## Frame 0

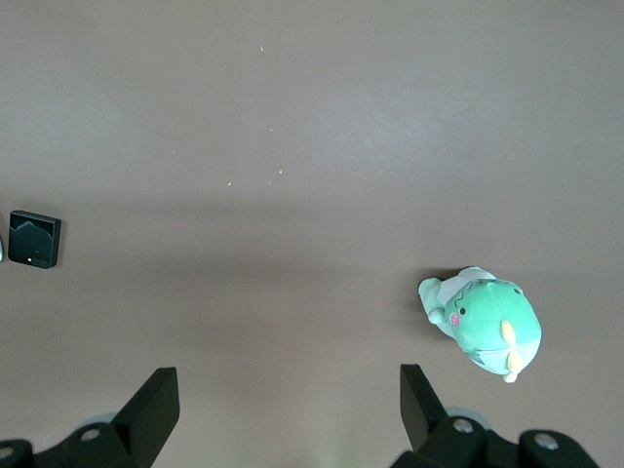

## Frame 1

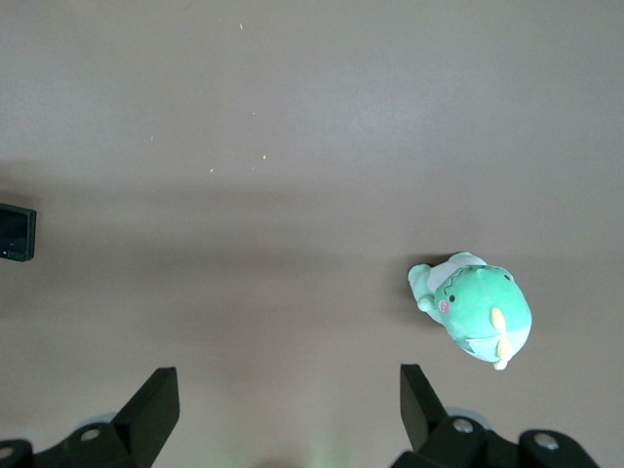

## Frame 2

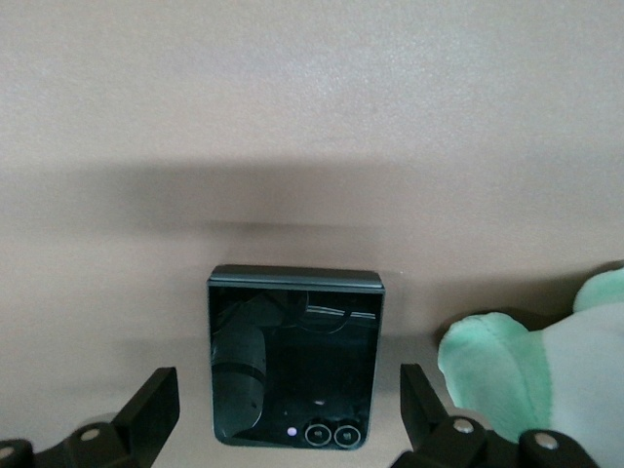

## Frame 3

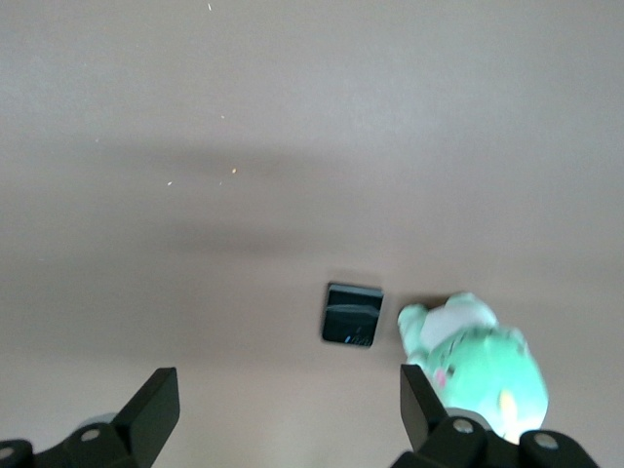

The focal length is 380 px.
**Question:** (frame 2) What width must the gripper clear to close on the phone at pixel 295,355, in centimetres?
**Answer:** roughly 7.0 cm

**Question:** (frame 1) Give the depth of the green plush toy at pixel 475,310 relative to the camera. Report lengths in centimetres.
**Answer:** roughly 41.9 cm

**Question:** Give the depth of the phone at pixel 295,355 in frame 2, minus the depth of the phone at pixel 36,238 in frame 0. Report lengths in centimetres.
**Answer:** -43.7 cm

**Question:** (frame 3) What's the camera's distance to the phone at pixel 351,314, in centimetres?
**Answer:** roughly 49.5 cm

